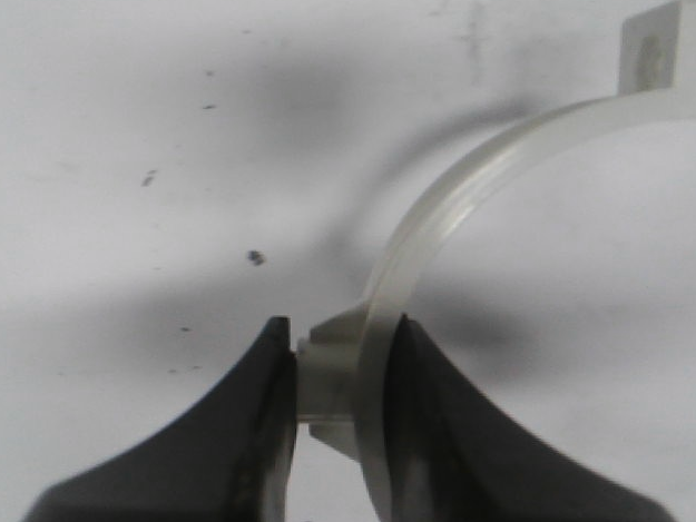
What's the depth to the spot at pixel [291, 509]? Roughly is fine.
Roughly 179 millimetres
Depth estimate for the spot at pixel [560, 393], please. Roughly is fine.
Roughly 176 millimetres
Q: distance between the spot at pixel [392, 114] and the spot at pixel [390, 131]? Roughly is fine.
Roughly 5 millimetres
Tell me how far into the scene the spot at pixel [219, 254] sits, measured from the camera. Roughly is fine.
Roughly 160 millimetres
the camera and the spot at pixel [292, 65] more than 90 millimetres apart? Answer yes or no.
Yes
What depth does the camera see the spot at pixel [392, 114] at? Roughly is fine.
Roughly 154 millimetres
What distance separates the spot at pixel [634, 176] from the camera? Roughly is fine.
Roughly 162 millimetres
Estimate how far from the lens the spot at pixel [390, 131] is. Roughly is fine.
Roughly 155 millimetres
